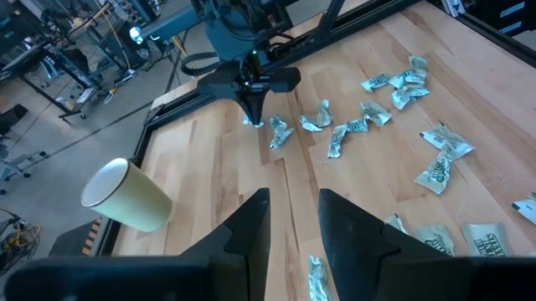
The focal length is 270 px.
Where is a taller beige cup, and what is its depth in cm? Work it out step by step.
Location: (121, 193)
Edges: (93, 177), (169, 212)
Span in the image = √((169 - 93)² + (212 - 177)²) = 84 px
Physical span ≈ 13.8 cm
Distance from the camera = focal length × physical span / span in the image = 270 × 13.8 / 84 = 44.4 cm
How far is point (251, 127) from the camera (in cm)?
54.9
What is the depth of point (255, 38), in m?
0.36
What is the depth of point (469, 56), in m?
0.41
